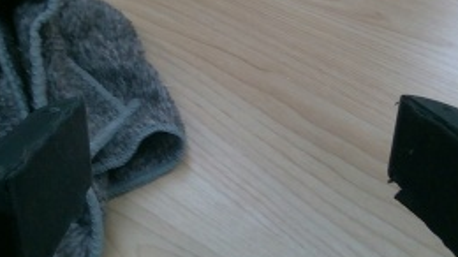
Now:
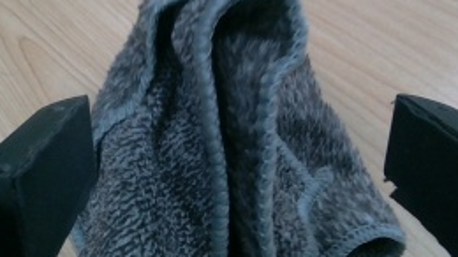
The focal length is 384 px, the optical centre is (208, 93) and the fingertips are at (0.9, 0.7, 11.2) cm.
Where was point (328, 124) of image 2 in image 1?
[138, 70]
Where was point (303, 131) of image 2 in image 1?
[118, 76]
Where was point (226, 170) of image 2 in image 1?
[21, 87]
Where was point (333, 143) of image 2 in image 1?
[143, 83]
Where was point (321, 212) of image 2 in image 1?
[126, 125]
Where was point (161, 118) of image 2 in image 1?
out of view
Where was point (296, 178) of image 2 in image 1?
[111, 107]
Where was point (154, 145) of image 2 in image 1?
out of view
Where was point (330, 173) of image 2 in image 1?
[137, 102]
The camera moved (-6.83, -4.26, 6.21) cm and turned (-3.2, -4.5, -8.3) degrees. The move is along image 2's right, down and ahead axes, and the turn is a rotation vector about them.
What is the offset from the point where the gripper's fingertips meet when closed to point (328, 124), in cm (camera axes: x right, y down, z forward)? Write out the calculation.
In image 1: (138, 70)
Lens distortion: small
Corrected for the turn = (138, 70) rotated by (3.2, 4.5, 8.3) degrees = (174, 41)
Disparity in x = 174 - 328 = -154 px
Pixels from centre = 174 - 208 = -34 px
Depth = (focal length * move right - pixels from centre * move ahead) / disparity = (384 * (-6.83) - (-34) * 6.21) / (-154) = (-2622.72 - (-211.14)) / (-154) = -2411.58 / (-154) = 15.7 cm
Right of the camera = (x - centre x) * depth / focal length = (328 - 208) * 15.7 / 384 = 4.9 cm
Down from the camera = (y - centre y) * depth / focal length = (124 - 93) * 15.7 / 384 = 1.3 cm
Offset = (right, down, depth) - fingertips = (4.9, 1.3, 15.7) - (0.9, 0.7, 11.2) = (4.0, 0.6, 4.5) cm
Between the fingers? no
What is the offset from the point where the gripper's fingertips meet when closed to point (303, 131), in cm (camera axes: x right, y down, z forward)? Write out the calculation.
In image 1: (118, 76)
Lens distortion: small
Corrected for the turn = (118, 76) rotated by (3.2, 4.5, 8.3) degrees = (154, 44)
Disparity in x = 154 - 303 = -149 px
Pixels from centre = 154 - 208 = -54 px
Depth = (focal length * move right - pixels from centre * move ahead) / disparity = (384 * (-6.83) - (-54) * 6.21) / (-149) = (-2622.72 - (-335.34)) / (-149) = -2287.38 / (-149) = 15.4 cm
Right of the camera = (x - centre x) * depth / focal length = (303 - 208) * 15.4 / 384 = 3.8 cm
Down from the camera = (y - centre y) * depth / focal length = (131 - 93) * 15.4 / 384 = 1.5 cm
Offset = (right, down, depth) - fingertips = (3.8, 1.5, 15.4) - (0.9, 0.7, 11.2) = (2.9, 0.8, 4.2) cm
Between the fingers? no
